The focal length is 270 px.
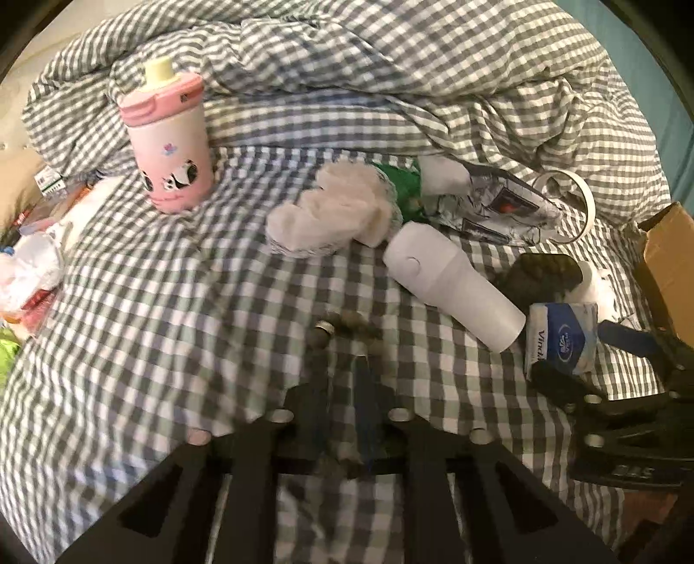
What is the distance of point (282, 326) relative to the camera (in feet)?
0.50

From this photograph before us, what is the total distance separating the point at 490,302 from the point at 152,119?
285 mm

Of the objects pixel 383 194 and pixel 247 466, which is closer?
pixel 247 466

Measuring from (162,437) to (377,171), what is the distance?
0.711ft

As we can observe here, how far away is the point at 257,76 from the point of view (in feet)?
0.67

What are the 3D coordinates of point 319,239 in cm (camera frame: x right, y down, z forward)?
(-1.1, -3.8, 17.6)

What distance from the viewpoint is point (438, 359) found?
0.14m

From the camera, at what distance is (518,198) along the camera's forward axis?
155 mm

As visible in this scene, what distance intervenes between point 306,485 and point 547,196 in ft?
1.37

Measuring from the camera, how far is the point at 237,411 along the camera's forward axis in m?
0.12

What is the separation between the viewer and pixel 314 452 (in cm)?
6.3

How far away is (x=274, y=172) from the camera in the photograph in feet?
0.86

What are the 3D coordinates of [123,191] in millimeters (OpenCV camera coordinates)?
(-263, -130, 233)

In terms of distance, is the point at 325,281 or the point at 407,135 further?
the point at 407,135

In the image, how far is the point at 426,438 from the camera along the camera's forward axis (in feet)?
0.21

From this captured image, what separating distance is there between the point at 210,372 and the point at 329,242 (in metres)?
0.11

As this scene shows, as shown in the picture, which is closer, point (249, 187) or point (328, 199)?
point (328, 199)

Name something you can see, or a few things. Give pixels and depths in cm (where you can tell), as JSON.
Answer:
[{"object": "bead bracelet", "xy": [347, 323]}, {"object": "checked bedsheet", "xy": [174, 330], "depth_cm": 14.7}]
